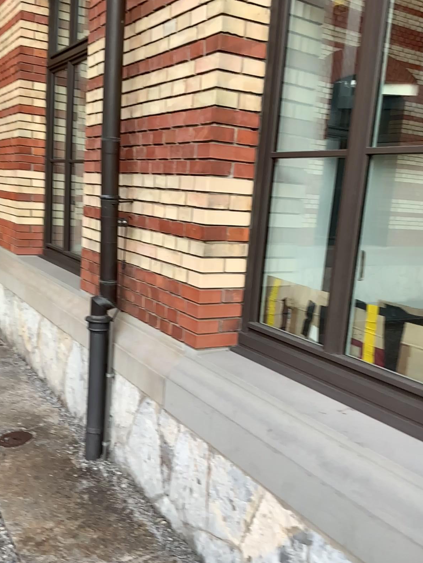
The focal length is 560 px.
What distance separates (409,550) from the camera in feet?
4.81

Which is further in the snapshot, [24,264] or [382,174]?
[24,264]

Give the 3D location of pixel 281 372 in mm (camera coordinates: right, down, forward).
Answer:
(292, 380, 2342)

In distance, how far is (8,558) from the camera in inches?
90.9

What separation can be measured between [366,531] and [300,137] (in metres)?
1.81

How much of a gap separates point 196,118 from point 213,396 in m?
1.24

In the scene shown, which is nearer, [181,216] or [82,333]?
[181,216]

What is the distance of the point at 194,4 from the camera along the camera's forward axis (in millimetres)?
2537

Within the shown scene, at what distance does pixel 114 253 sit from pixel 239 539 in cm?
165

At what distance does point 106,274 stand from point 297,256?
1.02m

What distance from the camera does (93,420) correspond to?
3153mm

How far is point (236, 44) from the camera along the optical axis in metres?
2.42

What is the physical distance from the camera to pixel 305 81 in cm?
268

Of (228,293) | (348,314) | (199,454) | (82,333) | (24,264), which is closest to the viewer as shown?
(348,314)

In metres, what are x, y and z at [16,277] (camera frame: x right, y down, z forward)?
(-1.67, -0.03, 4.80)

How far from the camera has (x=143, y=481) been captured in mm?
2786

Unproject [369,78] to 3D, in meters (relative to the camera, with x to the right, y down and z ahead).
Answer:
(0.60, -0.78, 2.19)

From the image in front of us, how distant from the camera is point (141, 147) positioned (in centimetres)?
292

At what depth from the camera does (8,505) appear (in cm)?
265

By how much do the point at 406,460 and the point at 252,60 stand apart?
5.67 ft

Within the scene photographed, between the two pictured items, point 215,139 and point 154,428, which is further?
point 154,428

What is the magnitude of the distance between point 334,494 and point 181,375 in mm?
995

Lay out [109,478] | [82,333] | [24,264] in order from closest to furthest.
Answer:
[109,478]
[82,333]
[24,264]
